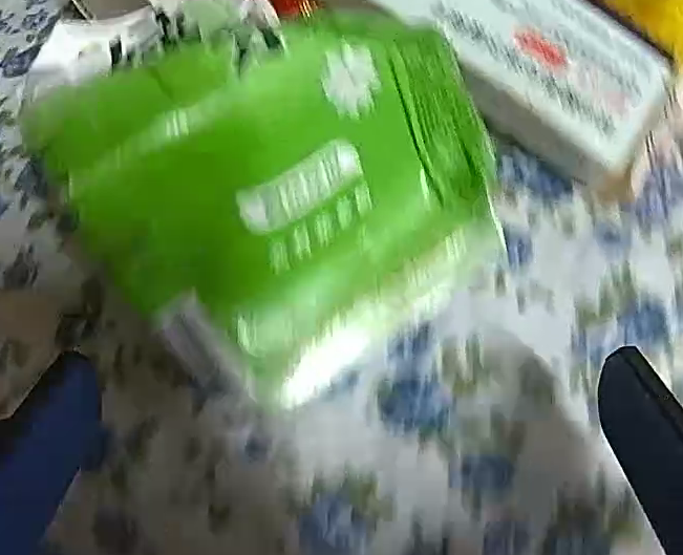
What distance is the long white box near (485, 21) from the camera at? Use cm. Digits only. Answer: 15.2
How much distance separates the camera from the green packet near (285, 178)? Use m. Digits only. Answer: 0.106
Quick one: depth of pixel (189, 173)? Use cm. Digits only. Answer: 9.9
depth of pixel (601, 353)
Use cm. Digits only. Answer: 13.8
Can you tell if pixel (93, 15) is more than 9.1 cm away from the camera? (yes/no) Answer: yes
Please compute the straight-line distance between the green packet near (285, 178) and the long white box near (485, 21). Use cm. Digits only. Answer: 8.0
